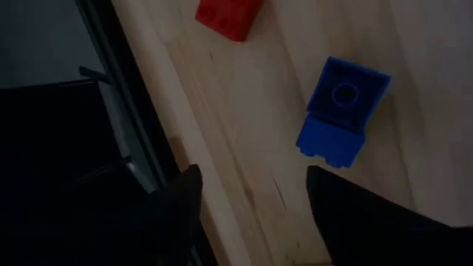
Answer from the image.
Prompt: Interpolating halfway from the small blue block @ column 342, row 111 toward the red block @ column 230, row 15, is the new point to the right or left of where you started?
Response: left

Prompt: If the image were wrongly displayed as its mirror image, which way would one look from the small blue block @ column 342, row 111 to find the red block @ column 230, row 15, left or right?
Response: right

